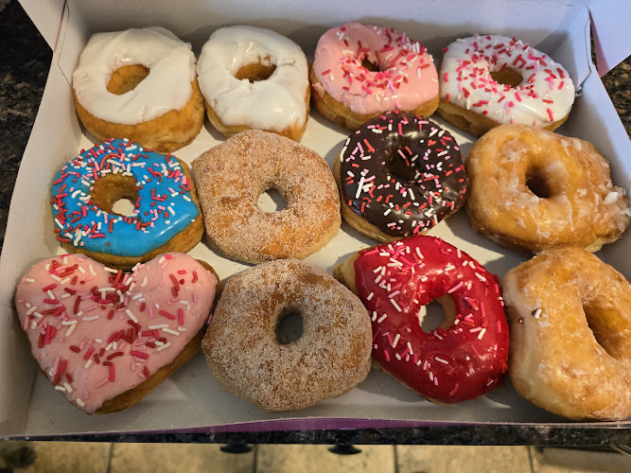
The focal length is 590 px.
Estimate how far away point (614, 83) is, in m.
0.444
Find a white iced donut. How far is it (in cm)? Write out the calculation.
Position in the image: (501, 85)
Endpoints: (438, 76), (573, 96)
Size in the image = sqrt((573 - 438)**2 + (96 - 76)**2) = 136 px
Actual size ~ 9.5 cm
Depth = focal length * actual size / size in the image = 590 * 9.5 / 136 = 41.2 cm
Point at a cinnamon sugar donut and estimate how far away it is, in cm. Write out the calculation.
Position in the image: (300, 358)
Endpoints: (207, 333), (370, 342)
Size in the image = sqrt((370 - 207)**2 + (342 - 333)**2) = 163 px
Actual size ~ 8.7 cm
Depth = focal length * actual size / size in the image = 590 * 8.7 / 163 = 31.5 cm
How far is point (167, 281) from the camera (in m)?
0.323
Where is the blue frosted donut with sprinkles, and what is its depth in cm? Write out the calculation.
Position in the image: (130, 183)
Endpoints: (50, 196), (200, 213)
Size in the image = sqrt((200 - 50)**2 + (213 - 196)**2) = 151 px
Actual size ~ 8.9 cm
Depth = focal length * actual size / size in the image = 590 * 8.9 / 151 = 34.8 cm
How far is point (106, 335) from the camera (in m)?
0.309
